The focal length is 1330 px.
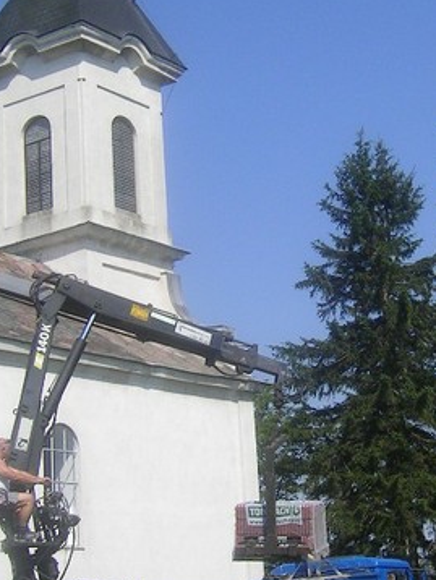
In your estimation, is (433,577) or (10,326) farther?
(433,577)

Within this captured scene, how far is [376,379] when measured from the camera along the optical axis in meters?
38.1

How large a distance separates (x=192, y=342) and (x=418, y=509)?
64.0ft

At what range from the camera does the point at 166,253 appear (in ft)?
121

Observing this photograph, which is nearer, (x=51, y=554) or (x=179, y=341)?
(x=51, y=554)

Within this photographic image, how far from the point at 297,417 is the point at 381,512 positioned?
4.09 metres

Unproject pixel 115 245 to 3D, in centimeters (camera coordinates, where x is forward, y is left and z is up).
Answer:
(3572, 272, 119)

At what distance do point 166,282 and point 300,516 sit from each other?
1464 cm

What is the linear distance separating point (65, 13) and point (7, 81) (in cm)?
263

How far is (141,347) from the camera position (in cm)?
3205

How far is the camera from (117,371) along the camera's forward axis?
29.9m

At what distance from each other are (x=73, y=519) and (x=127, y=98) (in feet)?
77.3

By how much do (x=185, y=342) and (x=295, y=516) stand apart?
5.63m

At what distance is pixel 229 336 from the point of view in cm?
1978

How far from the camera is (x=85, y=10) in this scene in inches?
1451

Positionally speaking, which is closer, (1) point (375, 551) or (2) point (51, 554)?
(2) point (51, 554)

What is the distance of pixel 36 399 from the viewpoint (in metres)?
16.2

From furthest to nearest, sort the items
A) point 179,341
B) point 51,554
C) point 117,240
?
point 117,240, point 179,341, point 51,554

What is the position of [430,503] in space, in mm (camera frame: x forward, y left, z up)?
(36899, -5912, -5936)

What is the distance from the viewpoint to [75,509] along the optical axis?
28444mm

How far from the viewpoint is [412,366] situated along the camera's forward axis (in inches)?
1507

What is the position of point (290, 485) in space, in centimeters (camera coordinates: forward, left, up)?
(4091, -224, -600)

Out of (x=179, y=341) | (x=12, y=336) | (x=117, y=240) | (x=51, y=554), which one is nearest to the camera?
(x=51, y=554)
